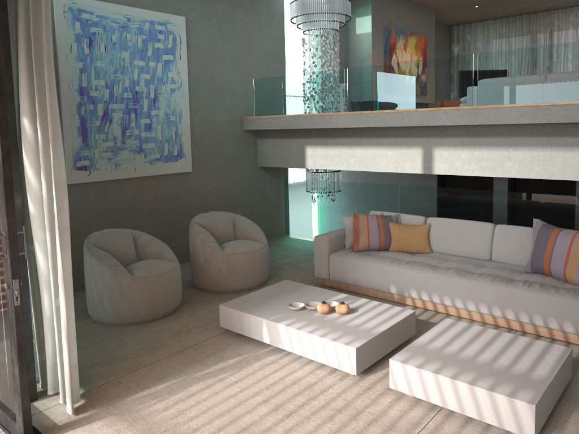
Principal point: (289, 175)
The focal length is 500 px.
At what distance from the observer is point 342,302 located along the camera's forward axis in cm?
412

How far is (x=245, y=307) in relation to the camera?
4.35 m

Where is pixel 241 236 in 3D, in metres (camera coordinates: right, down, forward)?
(-0.58, 0.74, 6.00)

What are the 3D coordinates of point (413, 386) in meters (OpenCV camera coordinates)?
(0.80, 1.36, 3.21)

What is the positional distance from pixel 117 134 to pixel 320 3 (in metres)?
3.85

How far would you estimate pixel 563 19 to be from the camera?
11.3m

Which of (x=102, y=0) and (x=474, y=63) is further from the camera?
(x=474, y=63)

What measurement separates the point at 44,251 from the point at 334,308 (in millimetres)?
2285

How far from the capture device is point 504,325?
14.3 feet

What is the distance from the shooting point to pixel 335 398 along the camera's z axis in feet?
10.9

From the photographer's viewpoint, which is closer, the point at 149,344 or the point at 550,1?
the point at 149,344

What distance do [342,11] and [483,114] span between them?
139 inches

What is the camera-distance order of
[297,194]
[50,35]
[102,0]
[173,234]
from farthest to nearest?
1. [297,194]
2. [173,234]
3. [102,0]
4. [50,35]

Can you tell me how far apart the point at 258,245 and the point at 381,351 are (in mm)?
2298

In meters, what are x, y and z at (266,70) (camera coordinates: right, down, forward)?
(-0.36, -1.65, 7.84)

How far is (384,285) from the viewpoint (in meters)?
5.06

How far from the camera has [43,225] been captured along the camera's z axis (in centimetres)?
327

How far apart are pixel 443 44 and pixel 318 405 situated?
36.8 ft

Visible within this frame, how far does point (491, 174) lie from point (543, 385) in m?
2.91

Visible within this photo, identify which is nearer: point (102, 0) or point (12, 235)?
point (12, 235)

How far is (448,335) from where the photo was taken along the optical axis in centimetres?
366

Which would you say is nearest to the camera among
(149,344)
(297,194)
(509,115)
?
(149,344)

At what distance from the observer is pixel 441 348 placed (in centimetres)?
344
